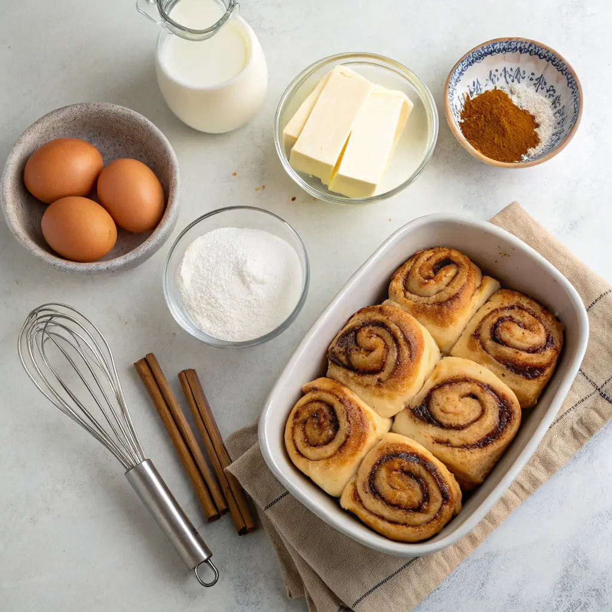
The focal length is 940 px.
For this image, determine the depth of the cinnamon stick at (213, 457). Measure in m. Digits only. 0.70
The metal whisk at (101, 394) — depth? Measure in m. Digits only. 0.73
Give me the range from the camera to the glass bowl of flour at (236, 277). Measure in m. Digits only. 0.69
